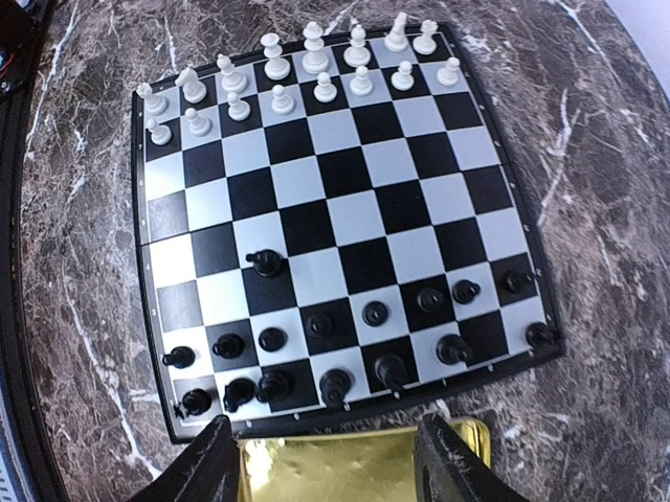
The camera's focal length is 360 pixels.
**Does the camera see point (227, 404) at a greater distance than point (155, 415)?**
no

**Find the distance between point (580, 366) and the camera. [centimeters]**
21.7 centimeters

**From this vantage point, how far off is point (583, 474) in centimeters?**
20.0 centimeters

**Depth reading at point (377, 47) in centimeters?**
25.1 centimeters

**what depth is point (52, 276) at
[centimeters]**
24.9 centimeters

